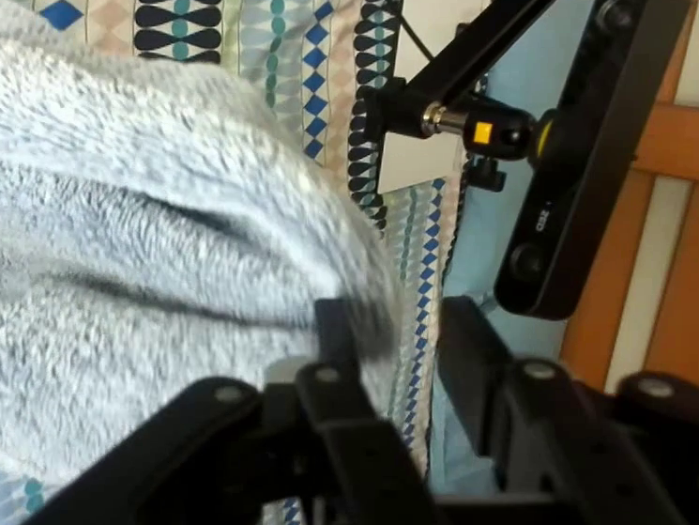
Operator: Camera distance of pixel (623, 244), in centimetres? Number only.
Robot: 155.4
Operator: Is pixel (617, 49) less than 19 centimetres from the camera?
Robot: No
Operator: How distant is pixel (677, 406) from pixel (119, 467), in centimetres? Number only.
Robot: 9.1
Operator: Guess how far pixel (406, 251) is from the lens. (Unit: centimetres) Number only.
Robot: 102.6
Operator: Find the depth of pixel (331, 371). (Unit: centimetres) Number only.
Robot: 12.8
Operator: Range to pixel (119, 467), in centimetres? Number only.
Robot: 9.8
